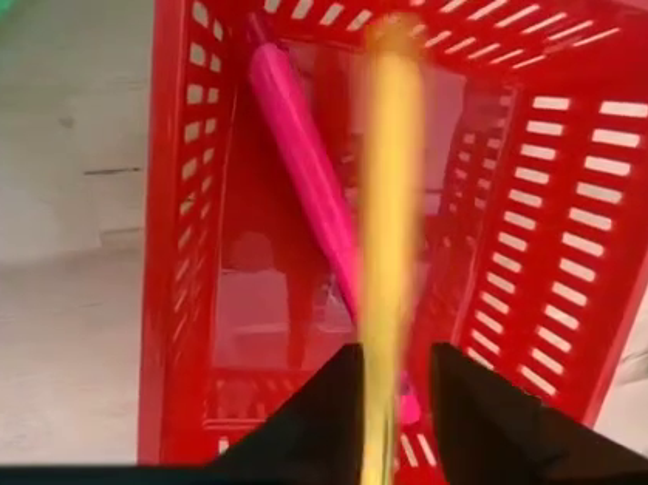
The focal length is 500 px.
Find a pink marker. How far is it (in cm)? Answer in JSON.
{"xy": [283, 105], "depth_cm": 12.3}
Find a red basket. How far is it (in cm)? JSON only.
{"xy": [576, 82], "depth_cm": 13.4}
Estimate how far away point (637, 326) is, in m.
0.206
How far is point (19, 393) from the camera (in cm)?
14.7
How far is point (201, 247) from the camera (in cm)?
12.3
